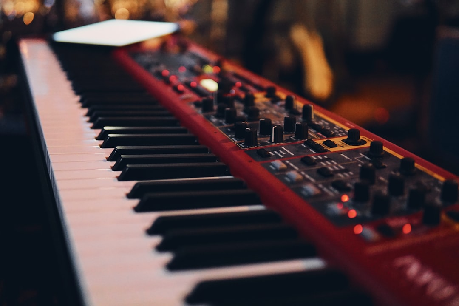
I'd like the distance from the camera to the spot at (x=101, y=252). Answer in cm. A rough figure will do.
42 cm, roughly.
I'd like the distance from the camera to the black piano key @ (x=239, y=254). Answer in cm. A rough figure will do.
42 cm, roughly.
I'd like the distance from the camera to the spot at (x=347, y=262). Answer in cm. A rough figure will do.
41 cm, roughly.
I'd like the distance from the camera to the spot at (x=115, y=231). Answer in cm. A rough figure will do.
45 cm, roughly.
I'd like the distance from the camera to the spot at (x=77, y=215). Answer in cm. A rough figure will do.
46 cm, roughly.
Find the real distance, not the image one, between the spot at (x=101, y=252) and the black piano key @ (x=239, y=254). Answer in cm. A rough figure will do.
Around 8 cm, point to point.
